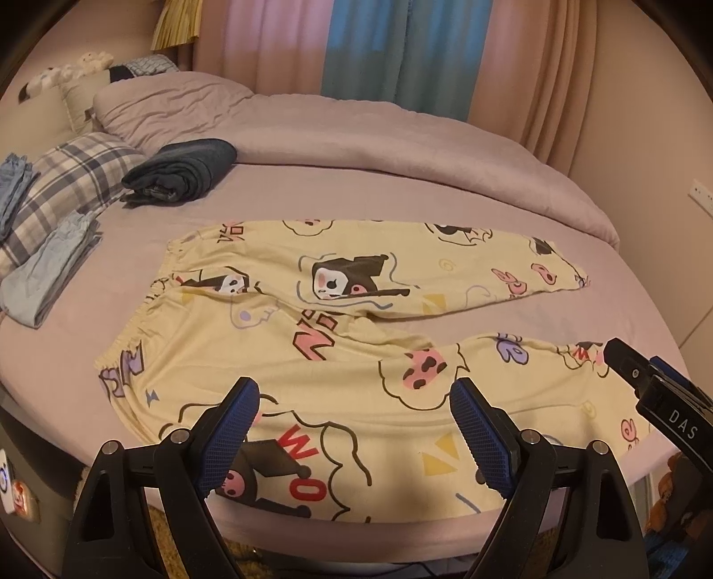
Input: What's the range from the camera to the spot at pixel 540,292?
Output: About 13.6 in
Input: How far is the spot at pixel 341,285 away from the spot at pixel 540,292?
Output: About 11.9 in
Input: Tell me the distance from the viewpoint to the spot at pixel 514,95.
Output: About 37.3 in
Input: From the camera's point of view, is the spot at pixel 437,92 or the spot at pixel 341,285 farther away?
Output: The spot at pixel 437,92
